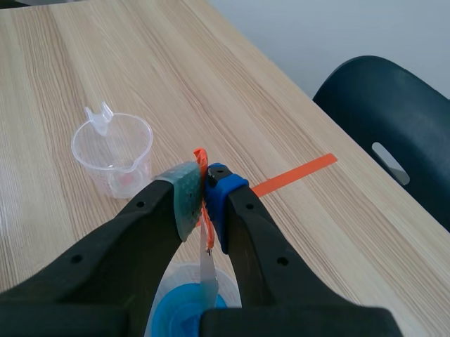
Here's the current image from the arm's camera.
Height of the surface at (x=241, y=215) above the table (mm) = 279
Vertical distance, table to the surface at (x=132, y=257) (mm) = 275
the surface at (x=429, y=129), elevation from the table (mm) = 46
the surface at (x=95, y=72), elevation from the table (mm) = 0
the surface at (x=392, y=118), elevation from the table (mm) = 22
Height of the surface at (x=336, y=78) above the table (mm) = 27
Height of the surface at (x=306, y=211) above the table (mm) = 0
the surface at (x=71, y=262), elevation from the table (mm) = 288
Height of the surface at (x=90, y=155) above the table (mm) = 56
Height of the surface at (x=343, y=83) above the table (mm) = 25
